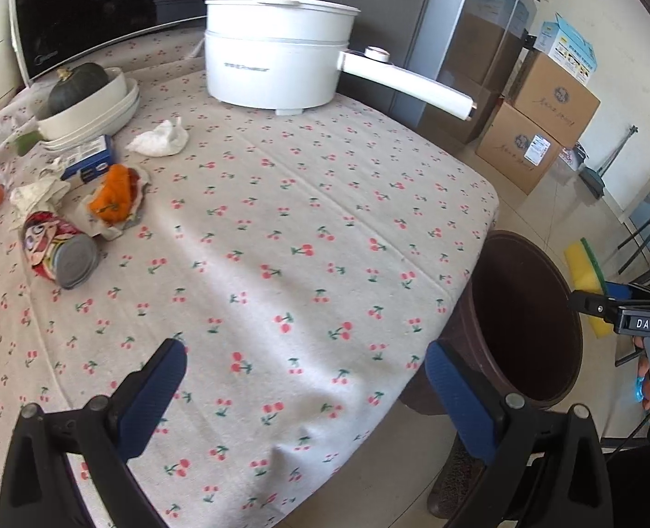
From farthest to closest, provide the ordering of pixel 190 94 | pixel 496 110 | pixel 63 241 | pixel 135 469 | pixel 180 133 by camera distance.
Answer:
pixel 496 110 > pixel 190 94 > pixel 180 133 > pixel 63 241 > pixel 135 469

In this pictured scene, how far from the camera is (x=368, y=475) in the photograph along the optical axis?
402mm

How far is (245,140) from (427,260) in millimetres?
252

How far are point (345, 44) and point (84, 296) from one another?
1.483 ft

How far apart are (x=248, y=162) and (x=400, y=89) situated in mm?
248

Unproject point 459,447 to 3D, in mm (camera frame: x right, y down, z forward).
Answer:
(272, 360, 427)

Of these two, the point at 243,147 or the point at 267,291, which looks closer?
the point at 267,291

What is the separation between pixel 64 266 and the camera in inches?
6.10

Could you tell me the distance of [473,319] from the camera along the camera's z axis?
26.7 centimetres

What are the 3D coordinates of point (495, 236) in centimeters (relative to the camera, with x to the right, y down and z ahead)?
(24.7, -3.9, 35.6)

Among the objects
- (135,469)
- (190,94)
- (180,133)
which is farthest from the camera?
(190,94)

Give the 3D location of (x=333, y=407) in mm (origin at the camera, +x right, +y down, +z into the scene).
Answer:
(7, 93, 168)

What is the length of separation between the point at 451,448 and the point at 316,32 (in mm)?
746

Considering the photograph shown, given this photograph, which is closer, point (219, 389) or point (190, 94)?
point (219, 389)

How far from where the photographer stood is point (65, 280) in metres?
0.159

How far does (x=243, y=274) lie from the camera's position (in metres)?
0.210

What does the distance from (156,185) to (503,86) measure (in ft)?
4.312

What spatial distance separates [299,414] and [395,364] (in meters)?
0.076

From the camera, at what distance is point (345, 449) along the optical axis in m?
0.177

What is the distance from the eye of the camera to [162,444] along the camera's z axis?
138mm

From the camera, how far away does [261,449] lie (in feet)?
0.473

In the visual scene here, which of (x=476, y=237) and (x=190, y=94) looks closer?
(x=476, y=237)

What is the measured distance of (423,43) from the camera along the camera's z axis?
39.3 centimetres
